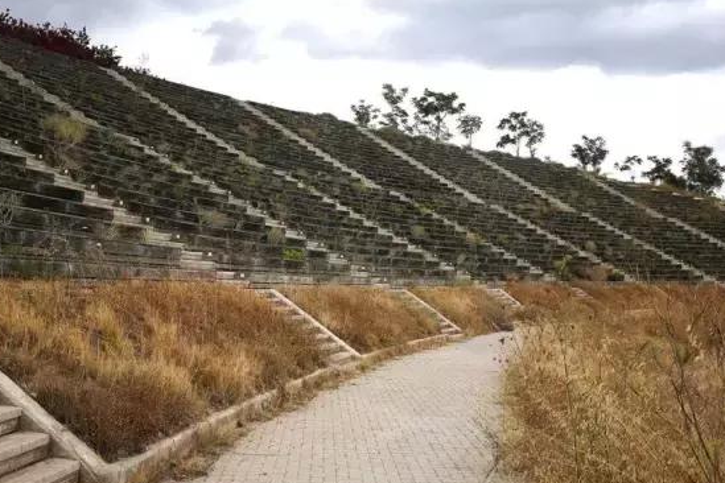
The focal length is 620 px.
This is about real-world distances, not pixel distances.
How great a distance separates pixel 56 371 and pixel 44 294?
6.85ft

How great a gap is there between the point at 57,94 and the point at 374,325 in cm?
1530

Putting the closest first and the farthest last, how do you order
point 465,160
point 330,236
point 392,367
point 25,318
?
point 25,318, point 392,367, point 330,236, point 465,160

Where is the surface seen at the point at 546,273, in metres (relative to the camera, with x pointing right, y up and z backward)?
(8.58, -1.52, -29.20)

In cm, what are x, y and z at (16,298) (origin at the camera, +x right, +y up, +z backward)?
(-413, -69, -743)

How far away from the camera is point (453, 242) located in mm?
27848

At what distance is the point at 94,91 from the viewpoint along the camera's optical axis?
2540cm

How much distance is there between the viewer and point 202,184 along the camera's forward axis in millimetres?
19954

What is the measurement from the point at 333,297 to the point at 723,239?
112ft

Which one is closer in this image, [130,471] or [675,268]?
[130,471]

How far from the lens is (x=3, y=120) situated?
1582cm

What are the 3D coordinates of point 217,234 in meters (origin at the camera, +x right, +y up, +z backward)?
(-3.79, 0.19, -16.29)

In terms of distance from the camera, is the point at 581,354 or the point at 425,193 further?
the point at 425,193

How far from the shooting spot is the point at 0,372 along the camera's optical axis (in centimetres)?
599

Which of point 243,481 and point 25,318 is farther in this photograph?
point 25,318

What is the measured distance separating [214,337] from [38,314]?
2622 millimetres

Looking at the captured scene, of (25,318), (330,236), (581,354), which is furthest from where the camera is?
(330,236)

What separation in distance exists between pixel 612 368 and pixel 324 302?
811 cm

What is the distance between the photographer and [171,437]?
6.13m

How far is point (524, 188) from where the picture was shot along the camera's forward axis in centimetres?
4072

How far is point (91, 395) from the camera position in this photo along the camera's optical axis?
5932mm

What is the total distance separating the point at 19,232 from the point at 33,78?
15702 mm

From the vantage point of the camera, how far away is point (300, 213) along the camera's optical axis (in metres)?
22.3
